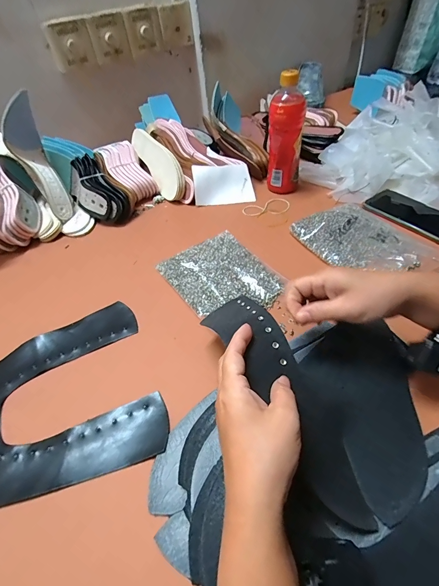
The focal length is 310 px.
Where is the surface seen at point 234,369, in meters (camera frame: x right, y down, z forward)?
(0.012, 0.063, 0.251)

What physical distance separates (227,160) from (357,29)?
66.1 cm

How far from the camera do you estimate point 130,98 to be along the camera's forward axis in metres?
0.79

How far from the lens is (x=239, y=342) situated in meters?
0.28

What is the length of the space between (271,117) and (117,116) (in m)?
0.46

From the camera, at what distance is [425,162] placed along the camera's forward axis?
22.26 inches

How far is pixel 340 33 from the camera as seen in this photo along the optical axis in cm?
98.0

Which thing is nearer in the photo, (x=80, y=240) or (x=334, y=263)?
(x=334, y=263)

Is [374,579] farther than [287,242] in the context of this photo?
No

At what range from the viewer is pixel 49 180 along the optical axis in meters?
0.60

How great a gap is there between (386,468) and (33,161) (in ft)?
2.41

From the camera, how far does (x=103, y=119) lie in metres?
0.78

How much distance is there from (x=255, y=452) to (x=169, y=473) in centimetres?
13.8

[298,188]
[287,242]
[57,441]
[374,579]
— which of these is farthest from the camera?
[298,188]

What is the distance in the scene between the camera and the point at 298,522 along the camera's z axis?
247 millimetres

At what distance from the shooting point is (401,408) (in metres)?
0.32

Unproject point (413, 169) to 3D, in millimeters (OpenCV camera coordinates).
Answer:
(376, -239, 594)

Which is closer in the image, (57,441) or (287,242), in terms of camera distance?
(57,441)

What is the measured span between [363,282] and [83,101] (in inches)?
30.89

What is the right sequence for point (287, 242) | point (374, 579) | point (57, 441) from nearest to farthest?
point (374, 579), point (57, 441), point (287, 242)

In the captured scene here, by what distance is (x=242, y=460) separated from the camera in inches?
8.14

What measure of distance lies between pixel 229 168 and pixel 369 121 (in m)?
0.32

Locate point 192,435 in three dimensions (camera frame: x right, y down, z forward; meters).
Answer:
(-0.028, 0.149, 0.322)
